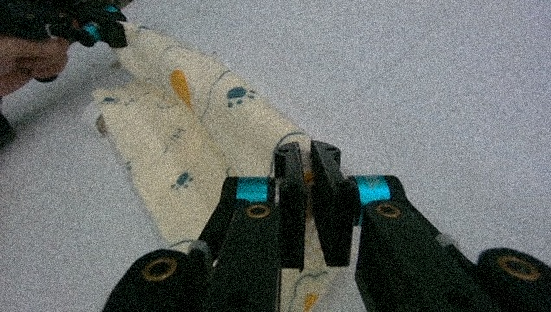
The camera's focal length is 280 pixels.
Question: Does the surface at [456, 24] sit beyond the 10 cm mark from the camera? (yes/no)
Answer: yes

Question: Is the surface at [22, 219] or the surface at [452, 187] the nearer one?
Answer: the surface at [452, 187]

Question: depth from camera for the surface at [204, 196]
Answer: 18.8 cm

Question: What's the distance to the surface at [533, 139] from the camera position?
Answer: 14.1 cm

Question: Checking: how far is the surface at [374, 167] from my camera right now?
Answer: 16.1 cm

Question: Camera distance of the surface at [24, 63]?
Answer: 29.0 cm

